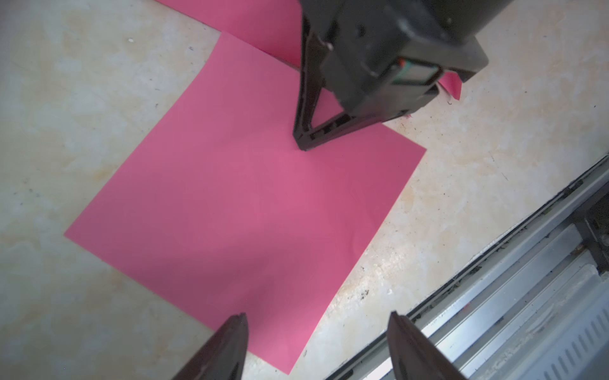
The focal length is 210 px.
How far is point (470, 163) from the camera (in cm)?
21.8
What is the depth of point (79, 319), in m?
0.140
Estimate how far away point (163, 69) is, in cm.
16.9
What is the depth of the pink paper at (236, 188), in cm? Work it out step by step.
Actual size ≈ 18.9 cm
Edge pixels: (148, 134), (356, 262)
Size in the image = √((356 − 148)² + (262 − 134)²) = 244 px
Distance from the camera = focal length × actual size ÷ size in the image = 210 × 18.9 ÷ 244 = 16.3 cm
